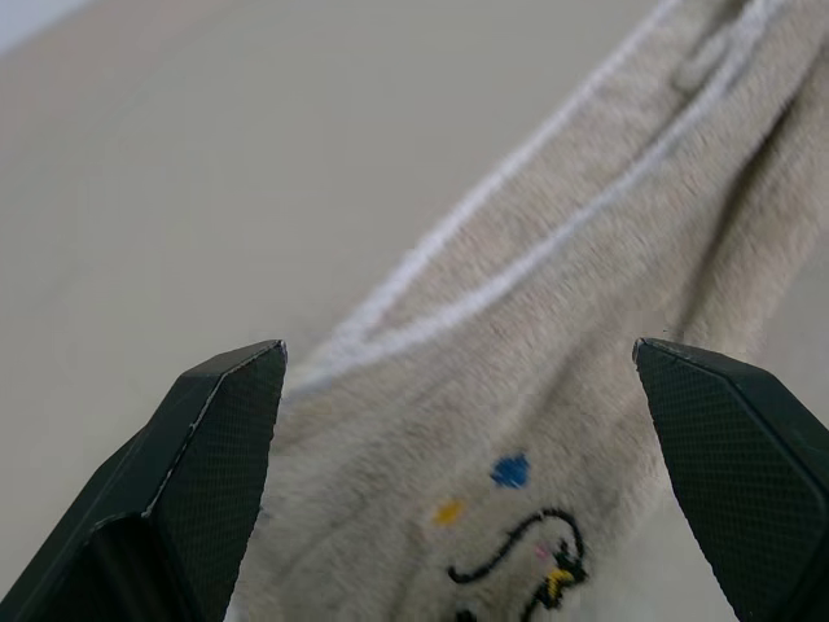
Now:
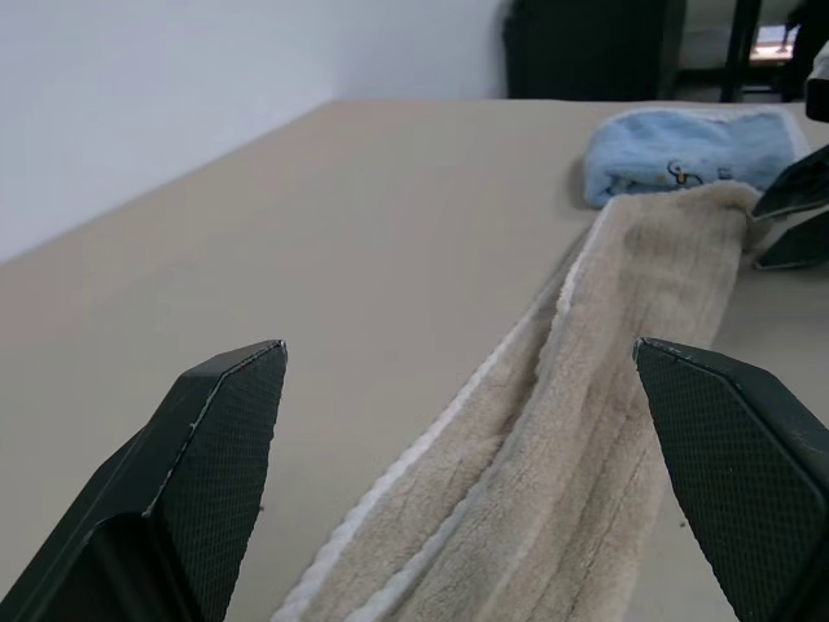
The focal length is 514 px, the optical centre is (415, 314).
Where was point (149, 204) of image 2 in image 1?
out of view
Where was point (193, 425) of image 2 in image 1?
on the gripper
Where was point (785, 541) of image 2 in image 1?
on the gripper
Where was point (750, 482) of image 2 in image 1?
on the gripper
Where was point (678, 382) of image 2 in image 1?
on the gripper
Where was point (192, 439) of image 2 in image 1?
on the gripper
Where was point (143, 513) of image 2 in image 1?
on the gripper
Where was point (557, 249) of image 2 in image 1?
out of view
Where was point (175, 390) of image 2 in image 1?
on the gripper
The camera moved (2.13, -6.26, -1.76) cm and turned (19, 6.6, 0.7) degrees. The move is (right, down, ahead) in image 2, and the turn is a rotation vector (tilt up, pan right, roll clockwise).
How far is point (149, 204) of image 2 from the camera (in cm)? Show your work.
Match in image 1: out of view, so can't triangulate
Depth by eye ≈ 57.8 cm
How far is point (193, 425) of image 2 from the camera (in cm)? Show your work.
Match in image 1: it moves with the camera, so can't triangulate
Depth by eye ≈ 6.6 cm
